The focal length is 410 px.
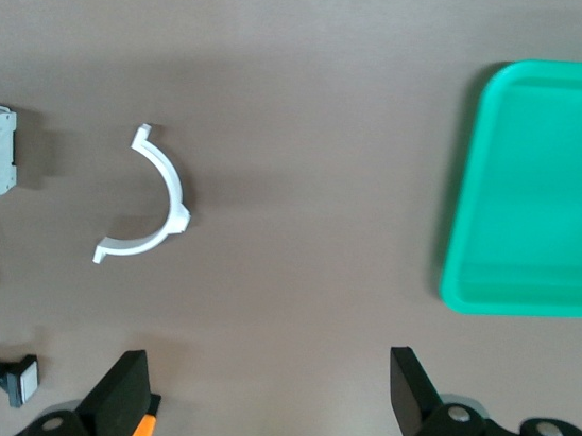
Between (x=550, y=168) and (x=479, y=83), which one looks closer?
(x=479, y=83)

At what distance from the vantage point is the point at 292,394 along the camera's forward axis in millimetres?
524

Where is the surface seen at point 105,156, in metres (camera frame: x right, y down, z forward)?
(-0.178, -0.059, 0.394)

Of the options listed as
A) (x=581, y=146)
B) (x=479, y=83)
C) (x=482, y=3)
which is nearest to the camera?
(x=482, y=3)

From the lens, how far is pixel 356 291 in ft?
1.52

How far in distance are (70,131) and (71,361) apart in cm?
28.1

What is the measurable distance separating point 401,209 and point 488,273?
0.13m

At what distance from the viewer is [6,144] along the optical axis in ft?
1.22

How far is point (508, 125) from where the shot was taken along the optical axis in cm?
39.0

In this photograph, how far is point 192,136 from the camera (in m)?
0.39

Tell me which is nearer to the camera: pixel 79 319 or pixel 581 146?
pixel 581 146

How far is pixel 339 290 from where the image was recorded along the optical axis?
462 mm

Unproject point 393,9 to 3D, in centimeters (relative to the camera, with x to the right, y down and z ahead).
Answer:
(8.8, -18.1, 34.6)

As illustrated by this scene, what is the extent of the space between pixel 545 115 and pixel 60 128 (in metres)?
0.46

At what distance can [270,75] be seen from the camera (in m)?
0.37

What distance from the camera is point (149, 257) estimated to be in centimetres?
44.0

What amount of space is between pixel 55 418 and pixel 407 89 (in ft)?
1.18

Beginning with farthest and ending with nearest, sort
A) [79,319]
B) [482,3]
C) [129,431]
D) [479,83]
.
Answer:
1. [79,319]
2. [479,83]
3. [482,3]
4. [129,431]

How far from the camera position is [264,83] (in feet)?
1.21

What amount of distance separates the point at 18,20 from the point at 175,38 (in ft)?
0.43

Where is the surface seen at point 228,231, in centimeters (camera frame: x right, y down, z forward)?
(-6.5, 1.4, 43.0)

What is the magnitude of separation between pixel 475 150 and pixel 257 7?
0.23 meters
